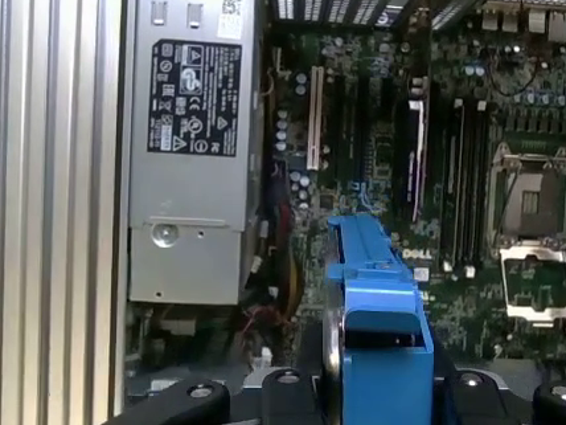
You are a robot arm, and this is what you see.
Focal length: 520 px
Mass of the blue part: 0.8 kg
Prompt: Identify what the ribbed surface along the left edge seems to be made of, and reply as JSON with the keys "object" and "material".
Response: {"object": "ribbed surface", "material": "metal"}

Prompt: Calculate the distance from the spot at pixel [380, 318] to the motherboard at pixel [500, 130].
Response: 36.8 centimetres.

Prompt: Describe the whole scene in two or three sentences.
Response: The view looks down into an open computer, with a grey metal box bearing a black label on the left and a green circuit board on the right. A bright blue part stands out near the bottom centre, in front of the board. A silvery ribbed surface runs along the left edge, and dark gripper parts show along the bottom.

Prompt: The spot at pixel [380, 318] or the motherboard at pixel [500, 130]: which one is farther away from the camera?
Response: The motherboard.

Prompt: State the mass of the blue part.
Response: The blue part has a mass of 0.8 kg.

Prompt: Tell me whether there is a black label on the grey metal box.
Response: Yes, there is a black label with white markings on the grey metal box.

